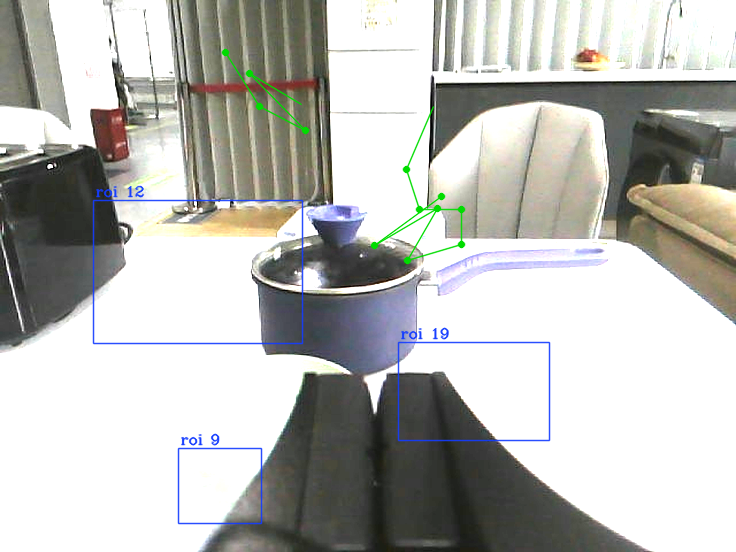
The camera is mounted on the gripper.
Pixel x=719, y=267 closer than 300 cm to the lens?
yes
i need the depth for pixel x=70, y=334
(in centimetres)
62.1
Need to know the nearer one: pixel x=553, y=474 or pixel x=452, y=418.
pixel x=452, y=418
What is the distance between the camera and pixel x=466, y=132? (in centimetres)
159.7
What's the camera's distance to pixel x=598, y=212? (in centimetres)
137.7
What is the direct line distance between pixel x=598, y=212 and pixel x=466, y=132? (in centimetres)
43.1
